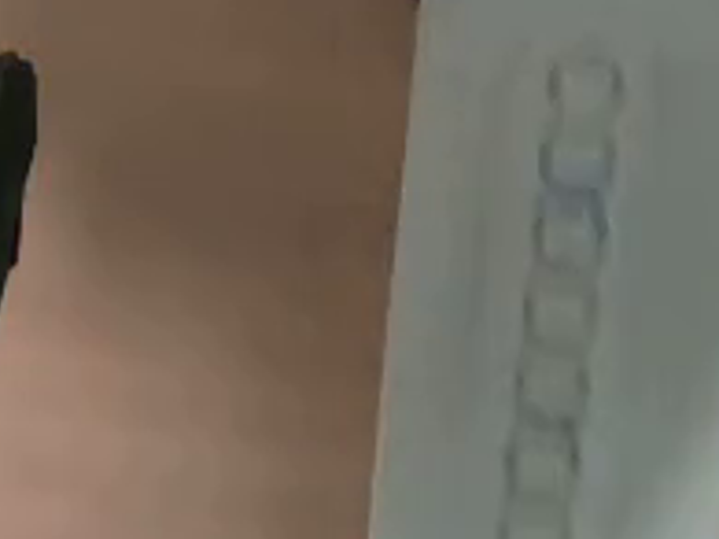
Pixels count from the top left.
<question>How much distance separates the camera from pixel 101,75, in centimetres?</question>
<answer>17.1 cm</answer>
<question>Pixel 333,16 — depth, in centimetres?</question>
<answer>16.9 cm</answer>
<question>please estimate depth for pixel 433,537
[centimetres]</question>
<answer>15.6 cm</answer>
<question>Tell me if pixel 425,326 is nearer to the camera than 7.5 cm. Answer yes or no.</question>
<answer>No</answer>
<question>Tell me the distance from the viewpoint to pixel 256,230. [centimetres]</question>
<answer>16.9 cm</answer>
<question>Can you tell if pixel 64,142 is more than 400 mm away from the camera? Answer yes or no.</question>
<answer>No</answer>
